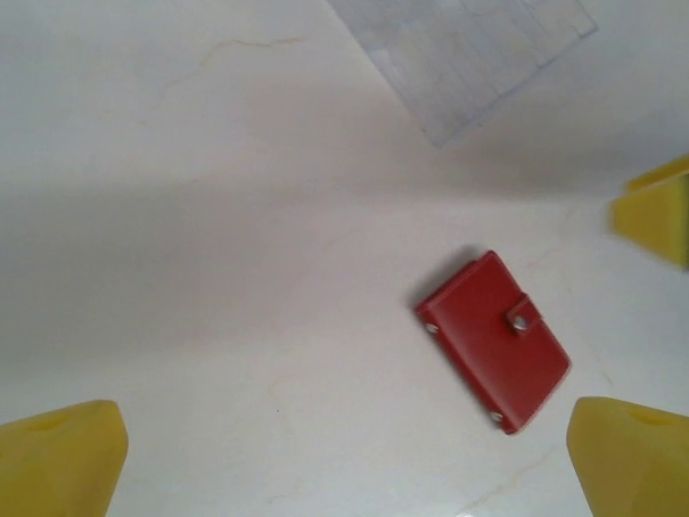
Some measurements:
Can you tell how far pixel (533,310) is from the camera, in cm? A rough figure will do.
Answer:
It's about 32 cm away.
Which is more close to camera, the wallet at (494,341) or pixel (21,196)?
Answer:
Closer: pixel (21,196)
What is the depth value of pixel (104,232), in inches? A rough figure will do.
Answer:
That's 10 in.
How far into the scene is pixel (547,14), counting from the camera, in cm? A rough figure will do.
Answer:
Somewhere near 47 cm.
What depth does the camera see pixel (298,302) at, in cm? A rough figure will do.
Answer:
The depth is 28 cm.
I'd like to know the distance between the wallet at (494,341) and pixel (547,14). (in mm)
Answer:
I get 373 mm.
